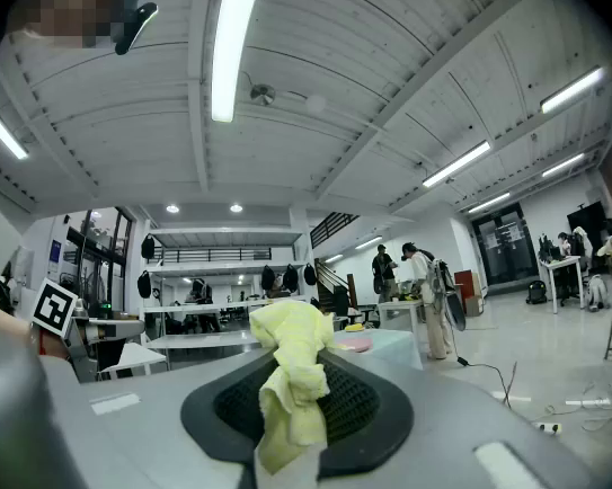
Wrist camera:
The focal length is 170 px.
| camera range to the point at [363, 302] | 5.9 metres |
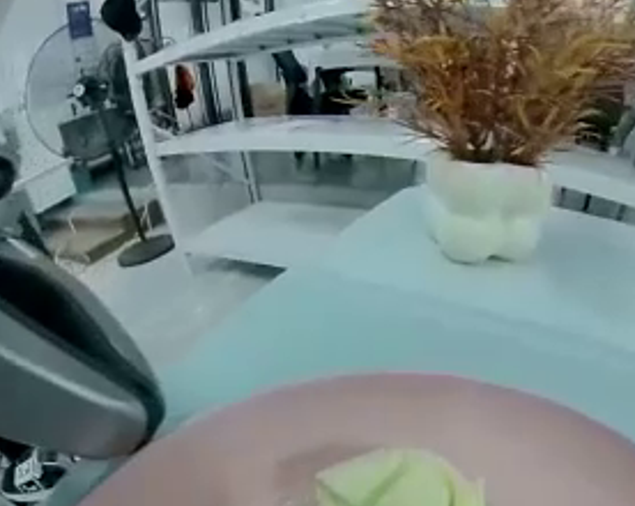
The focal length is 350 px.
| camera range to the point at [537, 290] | 0.2 metres |
